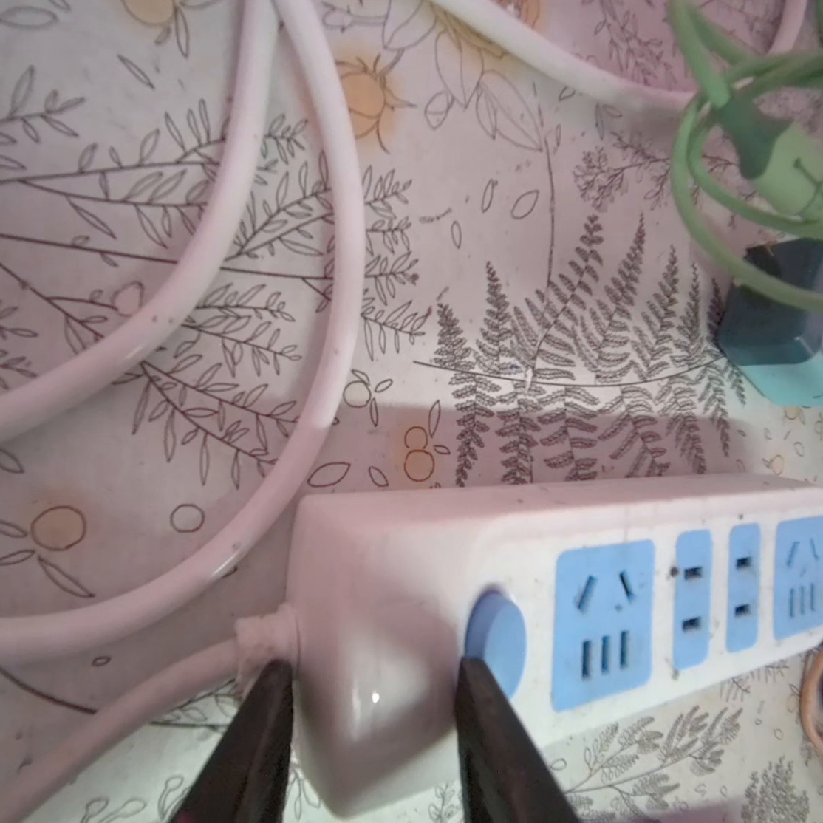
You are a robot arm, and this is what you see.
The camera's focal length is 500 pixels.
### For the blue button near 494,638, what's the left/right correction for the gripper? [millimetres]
right: 20 millimeters

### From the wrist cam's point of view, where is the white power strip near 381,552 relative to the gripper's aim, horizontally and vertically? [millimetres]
left: 0 millimeters; up: 30 millimeters

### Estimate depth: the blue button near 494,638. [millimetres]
~88 millimeters

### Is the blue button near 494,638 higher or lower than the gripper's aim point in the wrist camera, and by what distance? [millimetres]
up: 13 millimeters

